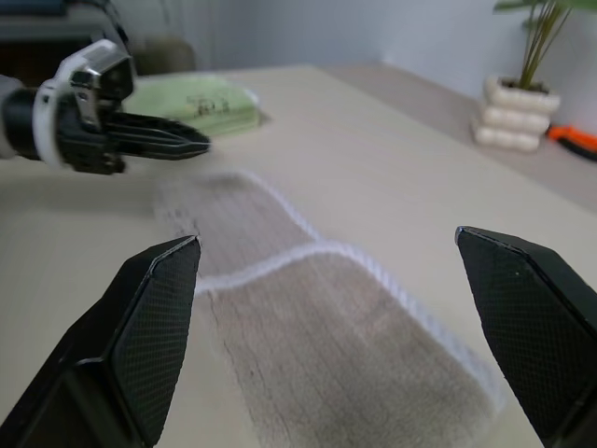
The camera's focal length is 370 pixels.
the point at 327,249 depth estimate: 305 mm
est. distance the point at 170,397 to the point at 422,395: 179 mm
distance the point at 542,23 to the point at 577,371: 552 mm
